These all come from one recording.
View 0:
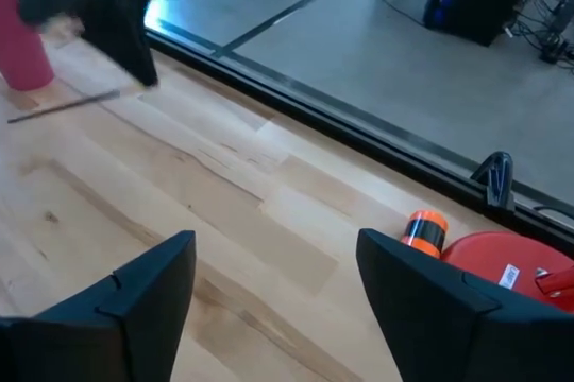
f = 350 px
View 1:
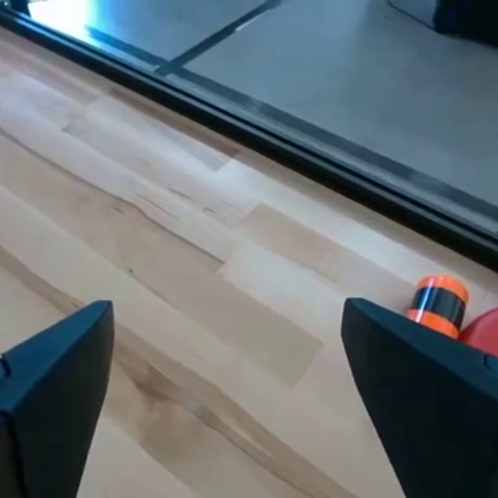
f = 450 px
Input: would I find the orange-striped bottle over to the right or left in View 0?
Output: Right.
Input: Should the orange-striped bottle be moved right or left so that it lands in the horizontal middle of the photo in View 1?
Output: Left.
